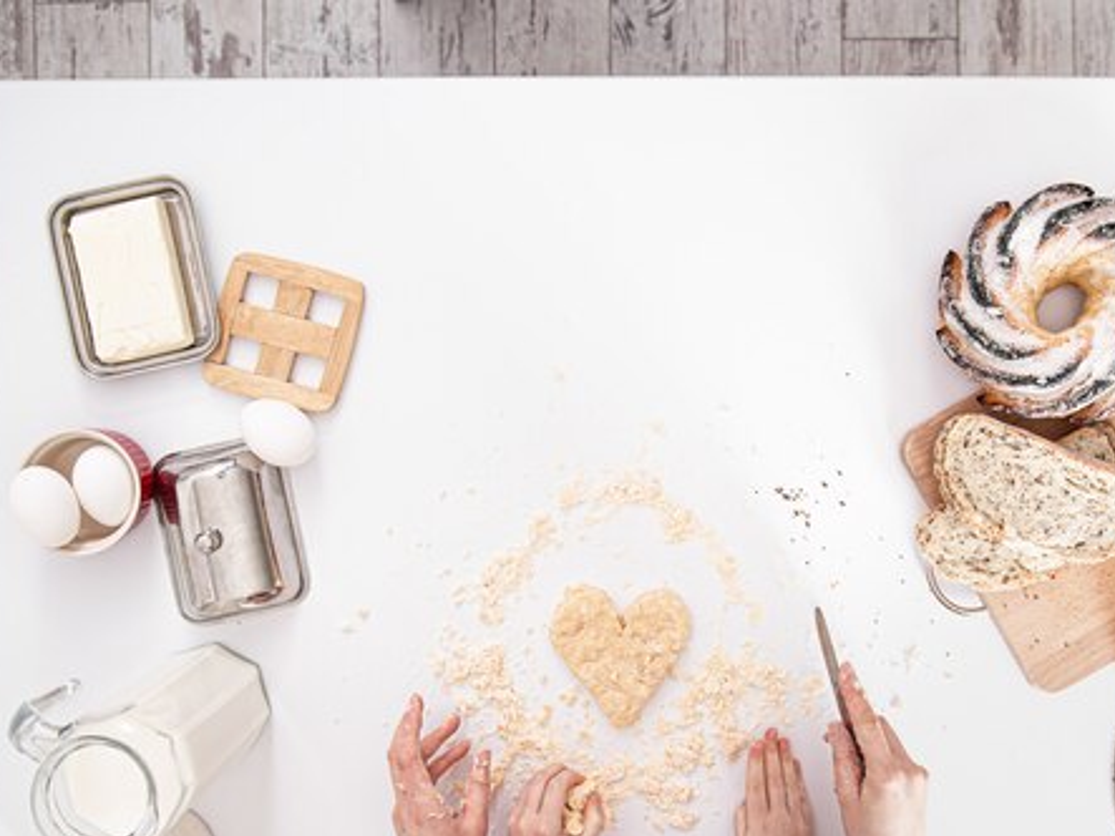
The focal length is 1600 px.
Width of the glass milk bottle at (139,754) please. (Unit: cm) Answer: ~13.0 cm
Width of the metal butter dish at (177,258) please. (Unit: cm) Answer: ~11.8 cm
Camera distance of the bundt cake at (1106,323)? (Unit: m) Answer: ~1.294 m
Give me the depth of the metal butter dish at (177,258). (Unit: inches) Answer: ~52.1 in
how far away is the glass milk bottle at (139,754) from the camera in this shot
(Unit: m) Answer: ~1.201 m
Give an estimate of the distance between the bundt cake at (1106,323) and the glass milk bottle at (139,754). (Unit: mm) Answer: ~823 mm
